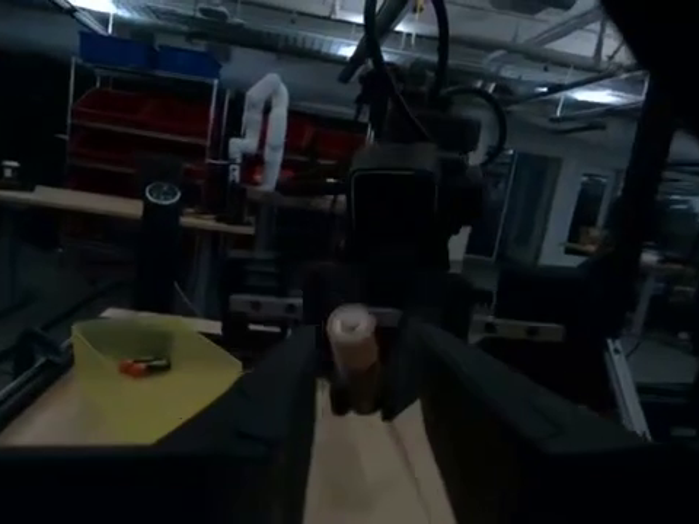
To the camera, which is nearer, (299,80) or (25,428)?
(25,428)

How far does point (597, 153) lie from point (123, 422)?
5620 millimetres

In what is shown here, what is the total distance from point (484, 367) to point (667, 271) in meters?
5.385

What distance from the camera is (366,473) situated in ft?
1.502

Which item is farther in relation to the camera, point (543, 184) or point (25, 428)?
point (543, 184)

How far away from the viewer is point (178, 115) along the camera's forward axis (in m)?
3.819

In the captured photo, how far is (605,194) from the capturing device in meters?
5.009

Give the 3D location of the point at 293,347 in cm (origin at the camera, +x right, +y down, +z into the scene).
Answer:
(-1.1, 1.7, 9.3)

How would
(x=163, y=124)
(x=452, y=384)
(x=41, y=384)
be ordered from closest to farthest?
(x=452, y=384)
(x=41, y=384)
(x=163, y=124)

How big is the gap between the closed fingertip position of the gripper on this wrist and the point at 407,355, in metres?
0.101

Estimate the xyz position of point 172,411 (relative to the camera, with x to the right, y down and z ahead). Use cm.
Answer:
(-17.2, 14.5, 44.5)

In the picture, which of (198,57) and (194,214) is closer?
(194,214)

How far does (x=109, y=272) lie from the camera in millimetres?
3949

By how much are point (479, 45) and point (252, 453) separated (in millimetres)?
5269

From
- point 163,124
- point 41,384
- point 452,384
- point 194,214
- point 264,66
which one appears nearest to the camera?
point 452,384

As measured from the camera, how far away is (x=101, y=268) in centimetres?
401.7

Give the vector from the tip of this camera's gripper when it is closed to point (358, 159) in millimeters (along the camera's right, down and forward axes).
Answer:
(0, -74, 141)

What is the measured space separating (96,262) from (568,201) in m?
4.690

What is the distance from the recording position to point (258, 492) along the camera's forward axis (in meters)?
0.051

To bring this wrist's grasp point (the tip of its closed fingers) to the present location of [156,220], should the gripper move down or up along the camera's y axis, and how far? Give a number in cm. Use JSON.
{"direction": "up", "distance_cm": 16.4}

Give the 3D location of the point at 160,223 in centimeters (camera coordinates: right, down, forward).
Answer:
(-65.6, -13.4, 160.2)

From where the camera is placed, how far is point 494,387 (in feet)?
0.244

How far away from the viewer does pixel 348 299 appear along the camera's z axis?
23.8 centimetres

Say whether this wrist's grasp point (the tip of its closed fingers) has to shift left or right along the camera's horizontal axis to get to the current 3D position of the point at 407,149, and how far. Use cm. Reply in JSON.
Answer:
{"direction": "right", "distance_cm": 2.7}

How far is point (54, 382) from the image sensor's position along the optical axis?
0.519 m

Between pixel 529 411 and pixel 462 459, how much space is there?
0.065 ft

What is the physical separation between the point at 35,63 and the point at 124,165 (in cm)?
118.4
